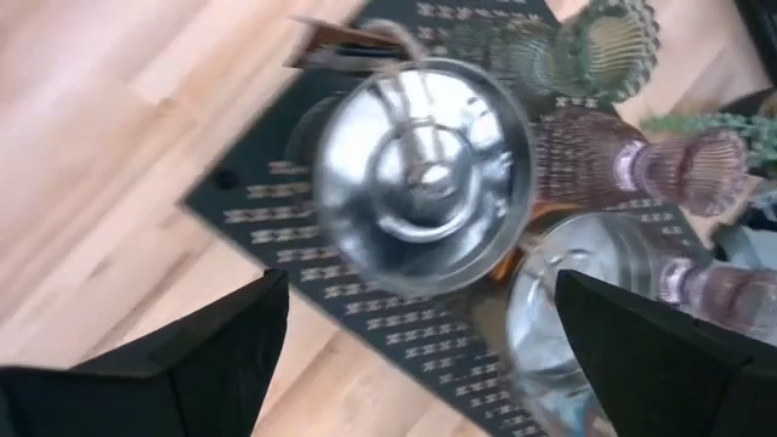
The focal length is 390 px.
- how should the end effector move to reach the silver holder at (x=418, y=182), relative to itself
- Left by 0.1 cm, up by 2.3 cm, forward by 3.3 cm
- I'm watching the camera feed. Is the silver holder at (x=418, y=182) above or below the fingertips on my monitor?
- Above
